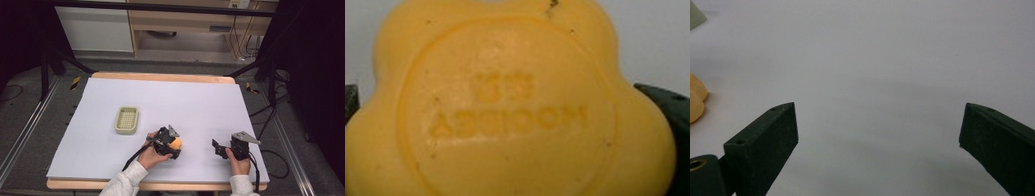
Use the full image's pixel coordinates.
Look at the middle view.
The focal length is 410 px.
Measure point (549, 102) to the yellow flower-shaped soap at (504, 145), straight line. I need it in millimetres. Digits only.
10

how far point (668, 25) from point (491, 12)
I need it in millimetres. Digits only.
72

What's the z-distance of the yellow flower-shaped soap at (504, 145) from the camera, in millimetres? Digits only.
63

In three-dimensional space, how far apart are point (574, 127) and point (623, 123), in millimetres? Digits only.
9

